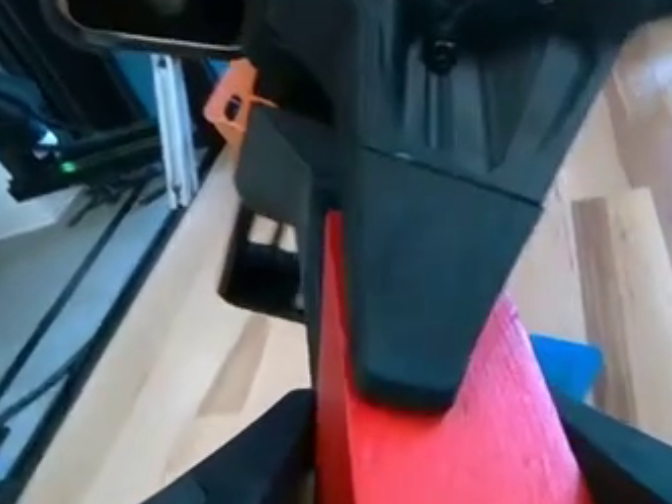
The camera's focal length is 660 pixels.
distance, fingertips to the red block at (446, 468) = 1.1 in
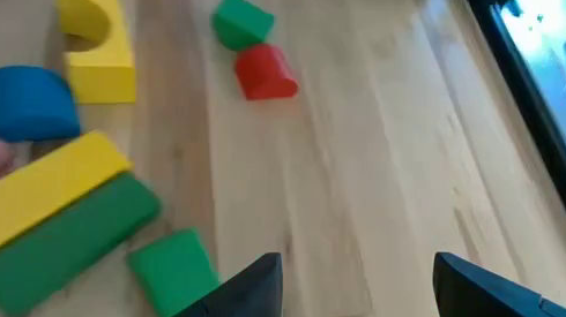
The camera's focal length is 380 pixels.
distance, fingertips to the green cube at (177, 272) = 3.9 in
